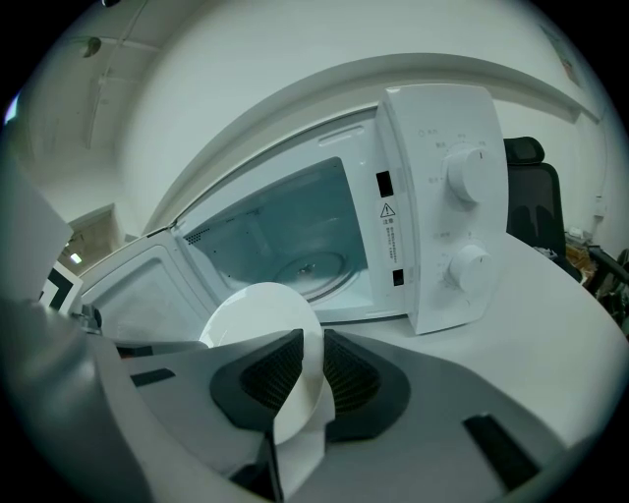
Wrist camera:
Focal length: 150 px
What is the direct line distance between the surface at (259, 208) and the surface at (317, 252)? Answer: Just about 0.226 metres.
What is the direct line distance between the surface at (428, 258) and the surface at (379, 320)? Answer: Just about 0.140 metres.
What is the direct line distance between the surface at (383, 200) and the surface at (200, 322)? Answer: Just about 0.347 metres.
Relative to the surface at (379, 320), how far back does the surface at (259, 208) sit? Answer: by 0.225 metres
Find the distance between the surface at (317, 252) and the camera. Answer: Somewhere near 0.404 metres.
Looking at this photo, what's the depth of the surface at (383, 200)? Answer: Close to 0.126 metres.
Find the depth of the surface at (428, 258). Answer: 0.107 metres from the camera.
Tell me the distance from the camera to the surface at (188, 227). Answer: Maybe 0.196 metres.
